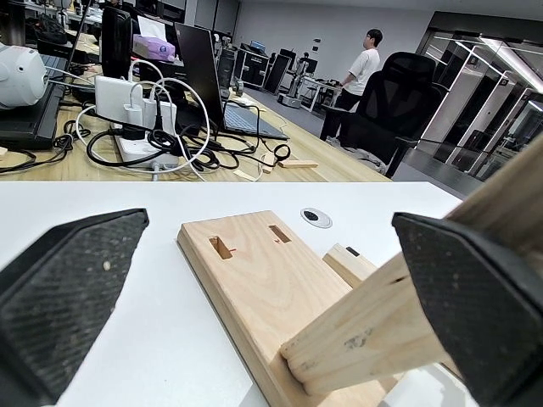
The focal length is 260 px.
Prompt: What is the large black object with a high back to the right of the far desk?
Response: It is an office chair.

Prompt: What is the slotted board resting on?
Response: A white tabletop.

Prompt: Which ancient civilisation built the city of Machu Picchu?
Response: The Inca civilisation built Machu Picchu.

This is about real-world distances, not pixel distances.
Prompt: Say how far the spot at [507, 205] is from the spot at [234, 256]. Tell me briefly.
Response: approx 23.6 cm

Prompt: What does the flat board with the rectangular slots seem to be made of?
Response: It seems to be made of pale, light-coloured wood.

